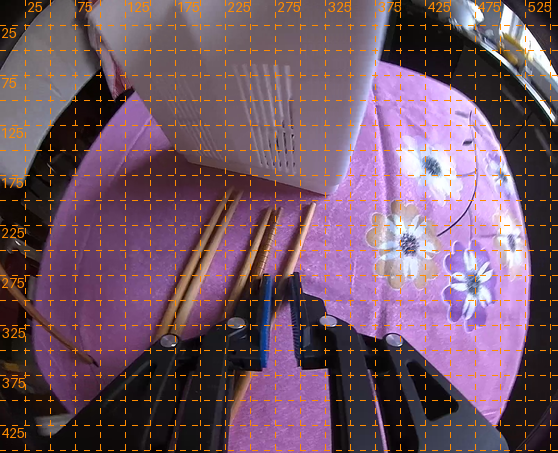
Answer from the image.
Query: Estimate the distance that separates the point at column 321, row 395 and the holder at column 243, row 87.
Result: Around 0.173 metres.
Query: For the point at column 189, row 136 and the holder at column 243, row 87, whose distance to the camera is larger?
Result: The point at column 189, row 136, it's more distant.
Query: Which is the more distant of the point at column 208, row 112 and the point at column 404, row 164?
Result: The point at column 404, row 164 is the farther one.
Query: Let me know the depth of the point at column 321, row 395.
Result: Roughly 0.102 metres from the viewpoint.
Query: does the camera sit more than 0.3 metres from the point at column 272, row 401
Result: nope
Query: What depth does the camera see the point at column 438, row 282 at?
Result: Around 0.119 metres.
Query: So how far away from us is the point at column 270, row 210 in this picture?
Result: The camera is 0.150 metres from the point at column 270, row 210.
